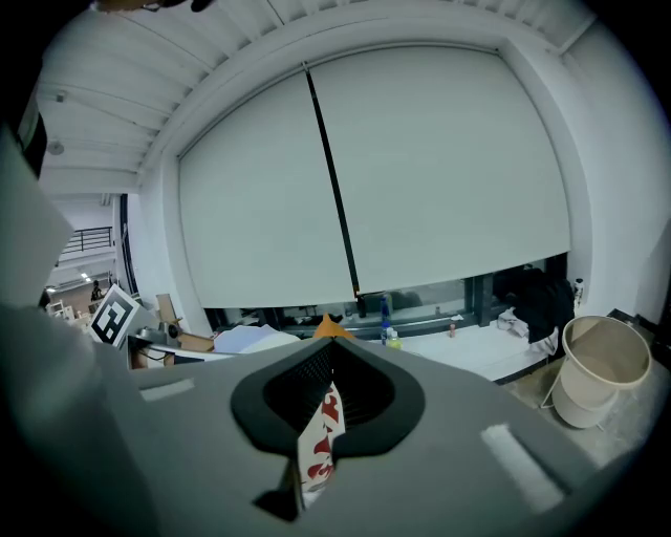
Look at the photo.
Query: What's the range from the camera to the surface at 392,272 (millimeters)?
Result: about 862 mm
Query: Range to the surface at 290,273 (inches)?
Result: about 40.9 in
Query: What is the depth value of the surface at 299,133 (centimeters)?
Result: about 85.2 cm
